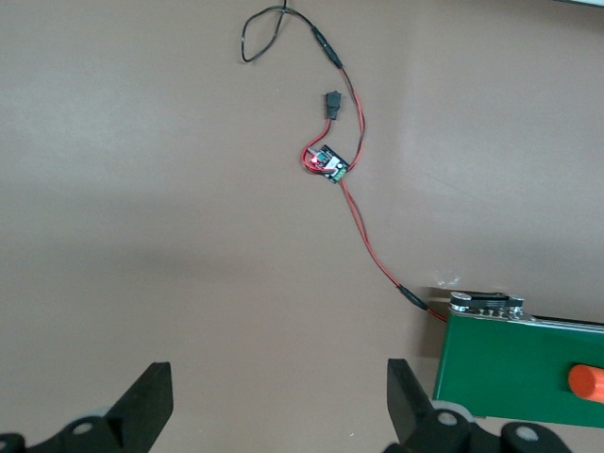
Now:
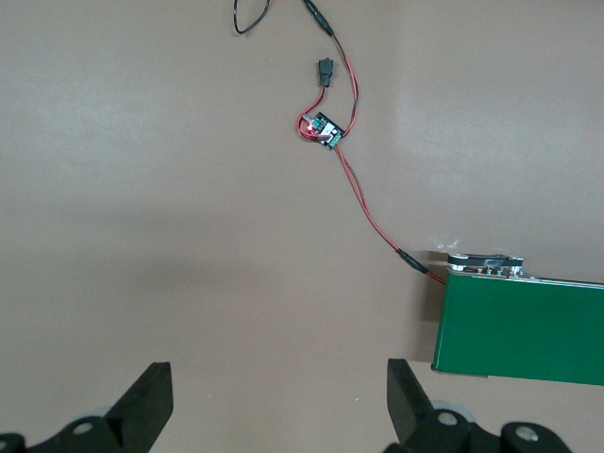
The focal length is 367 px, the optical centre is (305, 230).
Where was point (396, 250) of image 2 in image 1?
[397, 286]
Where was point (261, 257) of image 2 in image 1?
[260, 289]
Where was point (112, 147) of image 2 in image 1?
[109, 172]
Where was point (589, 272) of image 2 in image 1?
[586, 312]
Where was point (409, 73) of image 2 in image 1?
[416, 109]
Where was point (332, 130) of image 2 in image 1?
[337, 164]
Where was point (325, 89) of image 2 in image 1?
[331, 122]
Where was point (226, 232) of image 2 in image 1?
[225, 263]
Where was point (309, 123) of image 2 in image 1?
[313, 155]
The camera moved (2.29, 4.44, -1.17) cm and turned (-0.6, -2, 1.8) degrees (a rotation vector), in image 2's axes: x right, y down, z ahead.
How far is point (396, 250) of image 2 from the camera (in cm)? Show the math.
Match in image 1: (397, 286)
Lens distortion: small
Corrected for the turn = (397, 286) rotated by (0.6, 2, -1.8) degrees = (412, 279)
Parallax in y = 279 - 250 = 29 px
Pixels from centre = 279 - 230 = 49 px
Depth = (focal length × move down - pixels from centre × move ahead) / parallax = (367 × 4.44 - 49 × (-1.17)) / 29 = (1629.48 - (-57.33)) / 29 = 1686.81 / 29 = 58.2 cm
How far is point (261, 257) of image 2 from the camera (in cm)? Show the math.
Match in image 1: (260, 289)
Lens distortion: small
Corrected for the turn = (260, 289) rotated by (0.6, 2, -1.8) degrees = (275, 286)
Parallax in y = 286 - 257 = 29 px
Pixels from centre = 286 - 230 = 56 px
Depth = (focal length × move down - pixels from centre × move ahead) / parallax = (367 × 4.44 - 56 × (-1.17)) / 29 = (1629.48 - (-65.52)) / 29 = 1695 / 29 = 58.4 cm
